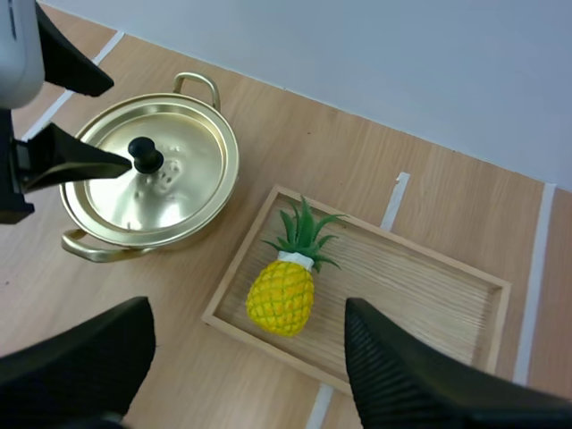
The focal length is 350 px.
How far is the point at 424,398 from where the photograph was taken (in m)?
0.061

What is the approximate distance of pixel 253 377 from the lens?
1.068 feet

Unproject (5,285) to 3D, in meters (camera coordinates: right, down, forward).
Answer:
(-0.293, 0.070, 0.356)

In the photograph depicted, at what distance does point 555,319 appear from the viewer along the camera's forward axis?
34.7 centimetres

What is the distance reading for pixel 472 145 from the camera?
410 mm

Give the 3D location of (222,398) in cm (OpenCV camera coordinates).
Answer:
(-6.1, 16.7, 31.8)

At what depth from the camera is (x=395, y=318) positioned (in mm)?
340

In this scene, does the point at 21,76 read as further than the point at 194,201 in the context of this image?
No

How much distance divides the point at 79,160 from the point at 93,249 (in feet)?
0.315

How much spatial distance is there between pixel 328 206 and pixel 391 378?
300 mm

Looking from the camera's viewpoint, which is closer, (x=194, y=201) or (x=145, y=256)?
(x=194, y=201)

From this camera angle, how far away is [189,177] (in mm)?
328

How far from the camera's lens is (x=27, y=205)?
0.194 m

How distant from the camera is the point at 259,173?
1.358ft

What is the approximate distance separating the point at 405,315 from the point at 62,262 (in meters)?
0.362

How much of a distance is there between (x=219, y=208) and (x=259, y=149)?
138 mm

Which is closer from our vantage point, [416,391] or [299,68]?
[416,391]

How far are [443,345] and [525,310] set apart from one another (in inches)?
3.93

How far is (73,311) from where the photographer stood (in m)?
0.347

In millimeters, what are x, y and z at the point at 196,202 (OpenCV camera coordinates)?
(-85, -14, 320)

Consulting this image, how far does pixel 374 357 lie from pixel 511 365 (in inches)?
12.92

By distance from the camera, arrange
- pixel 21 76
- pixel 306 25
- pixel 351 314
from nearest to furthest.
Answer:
pixel 351 314 → pixel 21 76 → pixel 306 25

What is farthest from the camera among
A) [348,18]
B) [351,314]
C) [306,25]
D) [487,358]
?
[306,25]
